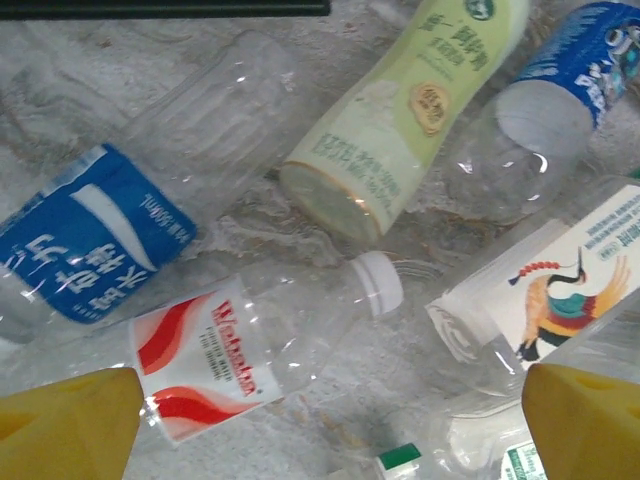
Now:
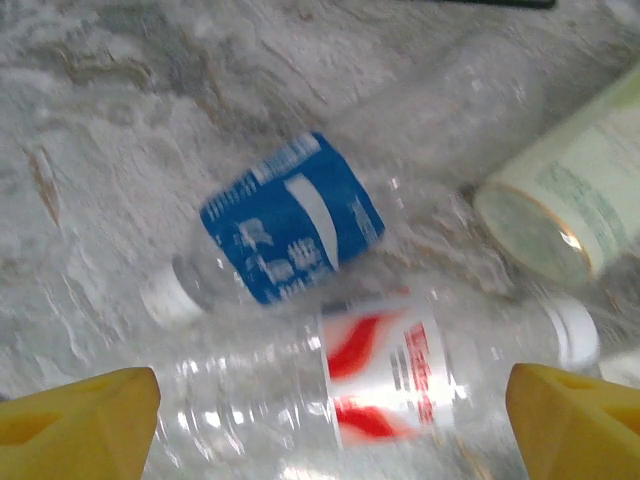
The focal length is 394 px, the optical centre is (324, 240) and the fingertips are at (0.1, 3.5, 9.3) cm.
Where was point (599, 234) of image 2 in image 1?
[372, 187]
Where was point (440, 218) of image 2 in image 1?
[265, 210]
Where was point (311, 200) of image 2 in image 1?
[103, 206]
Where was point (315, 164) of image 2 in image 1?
[102, 172]
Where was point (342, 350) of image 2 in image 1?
[151, 342]
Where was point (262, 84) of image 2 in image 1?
[67, 112]
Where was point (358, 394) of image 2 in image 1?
[175, 382]
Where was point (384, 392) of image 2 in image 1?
[200, 373]
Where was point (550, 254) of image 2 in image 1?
[350, 217]
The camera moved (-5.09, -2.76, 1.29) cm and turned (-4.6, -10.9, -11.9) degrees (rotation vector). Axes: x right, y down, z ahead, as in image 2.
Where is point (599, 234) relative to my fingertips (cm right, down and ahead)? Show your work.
Match in image 1: (372, 187)
Lens distortion: small
With the camera's turn undone = (372, 187) rotated by (4.6, 10.9, 11.9) degrees = (466, 171)
Parallax in x = 466 - 599 = -133 px
Pixels from centre = 466 - 324 = 142 px
Depth = (focal length × move right - pixels from centre × move ahead) / parallax = (394 × (-5.09) - 142 × 1.29) / (-133) = (-2005.46 - 183.18) / (-133) = -2188.64 / (-133) = 16.5 cm
Right of the camera ≈ 11.7 cm
Down from the camera ≈ -0.3 cm
From the fingertips = (right, down, depth) - fingertips = (11.7, -0.3, 16.5) - (0.1, 3.5, 9.3) = (11.6, -3.8, 7.2) cm
If I closed now, would that point be between the fingertips? no
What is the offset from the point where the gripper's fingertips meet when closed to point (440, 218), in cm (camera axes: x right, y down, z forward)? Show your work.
Match in image 1: (265, 210)
Lens distortion: small
With the camera's turn undone = (265, 210) rotated by (4.6, 10.9, 11.9) degrees = (350, 175)
Parallax in x = 350 - 440 = -90 px
Pixels from centre = 350 - 324 = 26 px
Depth = (focal length × move right - pixels from centre × move ahead) / parallax = (394 × (-5.09) - 26 × 1.29) / (-90) = (-2005.46 - 33.54) / (-90) = -2039 / (-90) = 22.7 cm
Right of the camera = (x - centre x) × depth / focal length = (440 - 324) × 22.7 / 394 = 6.7 cm
Down from the camera = (y - centre y) × depth / focal length = (218 - 240) × 22.7 / 394 = -1.3 cm
From the fingertips = (right, down, depth) - fingertips = (6.7, -1.3, 22.7) - (0.1, 3.5, 9.3) = (6.6, -4.8, 13.4) cm
If I closed now, would that point be between the fingertips? no
